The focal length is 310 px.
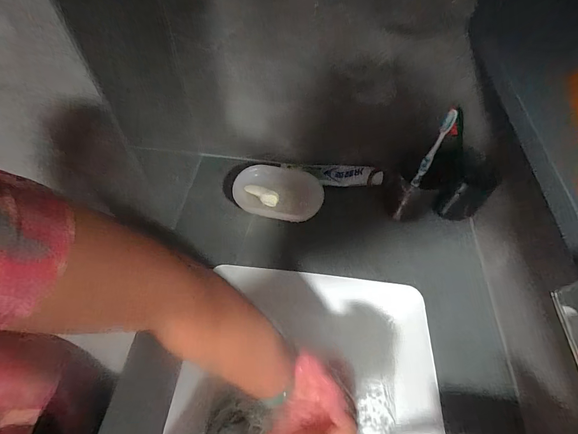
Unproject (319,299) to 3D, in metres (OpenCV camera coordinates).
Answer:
(0.051, 0.139, 0.518)

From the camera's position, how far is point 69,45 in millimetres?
267

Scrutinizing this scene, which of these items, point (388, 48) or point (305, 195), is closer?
point (388, 48)

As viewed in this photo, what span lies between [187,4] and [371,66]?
10.69 inches

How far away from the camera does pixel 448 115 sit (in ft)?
1.511

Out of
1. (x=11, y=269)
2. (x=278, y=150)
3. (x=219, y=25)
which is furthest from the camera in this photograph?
(x=278, y=150)

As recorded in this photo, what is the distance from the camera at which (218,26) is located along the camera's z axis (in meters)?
0.427

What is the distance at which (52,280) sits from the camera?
0.204 meters

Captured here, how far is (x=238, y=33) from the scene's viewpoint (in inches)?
17.03

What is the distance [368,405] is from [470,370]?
16.2cm

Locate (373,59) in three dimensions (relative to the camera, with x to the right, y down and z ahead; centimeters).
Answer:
(12.4, -23.3, 45.5)

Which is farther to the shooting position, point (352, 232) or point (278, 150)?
point (278, 150)

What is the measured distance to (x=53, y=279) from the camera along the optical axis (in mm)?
205

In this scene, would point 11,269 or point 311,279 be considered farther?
point 311,279

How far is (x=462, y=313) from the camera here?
1.484ft

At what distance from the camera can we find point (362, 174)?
1.947 ft

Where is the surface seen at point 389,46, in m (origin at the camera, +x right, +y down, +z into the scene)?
(0.141, -0.238, 0.431)

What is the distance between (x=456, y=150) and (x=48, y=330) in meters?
0.549

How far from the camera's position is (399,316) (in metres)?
0.507

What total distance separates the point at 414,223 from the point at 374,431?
0.331 meters

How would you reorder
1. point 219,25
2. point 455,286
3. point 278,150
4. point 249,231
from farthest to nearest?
1. point 278,150
2. point 249,231
3. point 455,286
4. point 219,25

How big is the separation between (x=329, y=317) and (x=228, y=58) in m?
0.454

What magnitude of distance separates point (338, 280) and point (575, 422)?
0.999 feet
